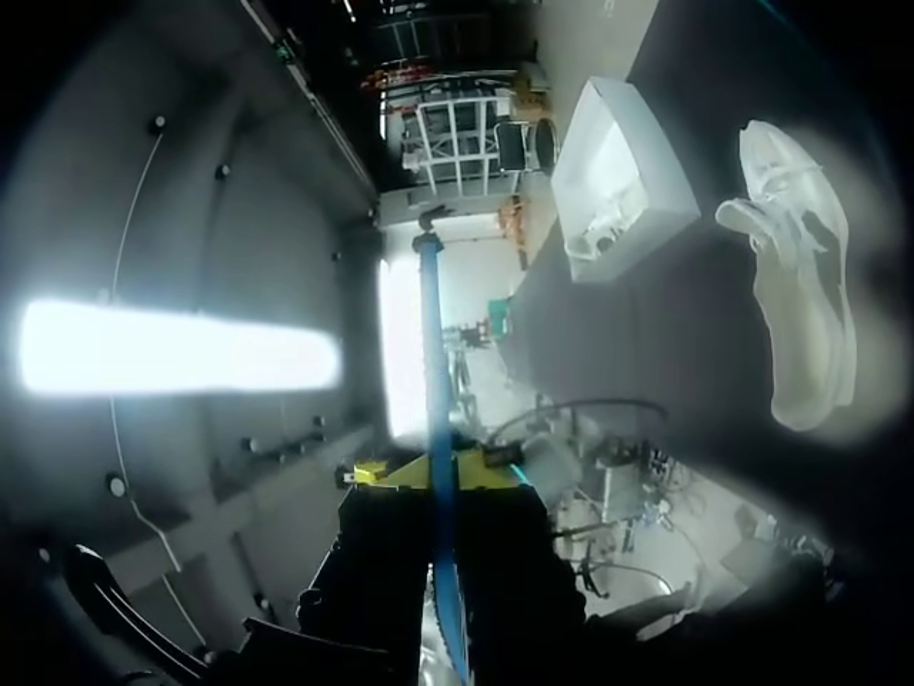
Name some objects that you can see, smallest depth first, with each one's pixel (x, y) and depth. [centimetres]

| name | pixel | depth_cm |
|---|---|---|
| white box | [620, 189] | 39.2 |
| black chair | [523, 146] | 155.7 |
| white metal rack | [471, 153] | 367.2 |
| fluorescent ceiling light | [399, 282] | 499.8 |

